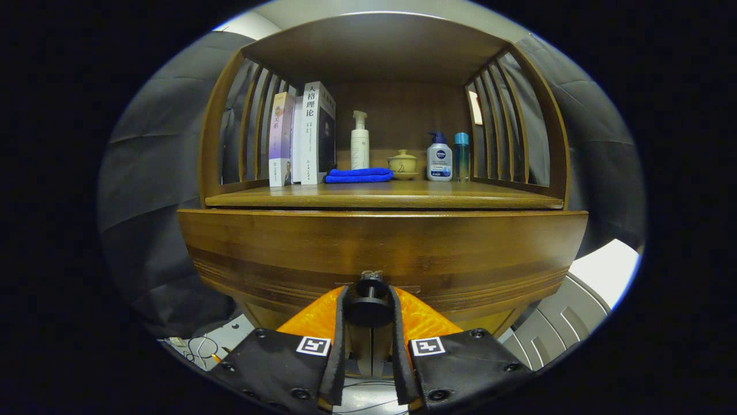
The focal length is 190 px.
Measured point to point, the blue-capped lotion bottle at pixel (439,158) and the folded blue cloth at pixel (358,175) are 19.8 cm apart.
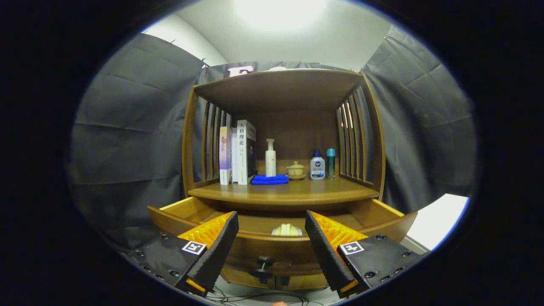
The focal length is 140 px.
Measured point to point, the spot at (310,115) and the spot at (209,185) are 56.3 cm apart.
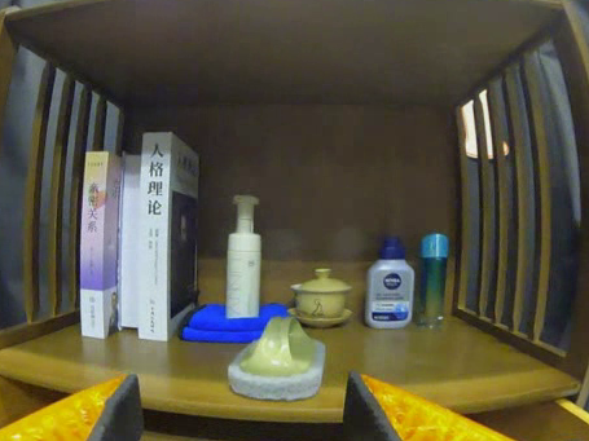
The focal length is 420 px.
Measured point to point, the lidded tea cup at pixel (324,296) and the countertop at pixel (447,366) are 19.7 cm apart.
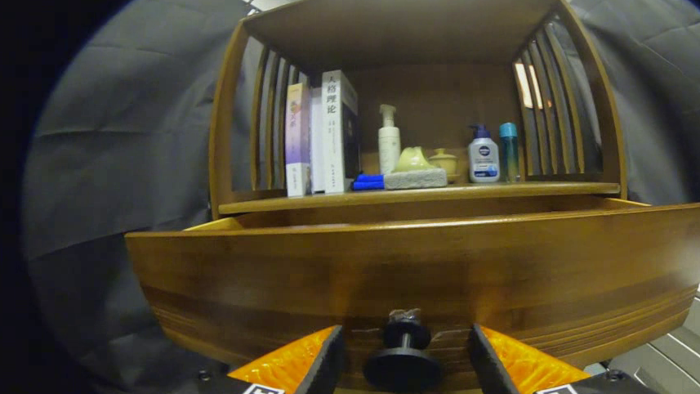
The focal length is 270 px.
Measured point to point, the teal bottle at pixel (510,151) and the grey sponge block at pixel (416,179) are 31.2 cm apart.
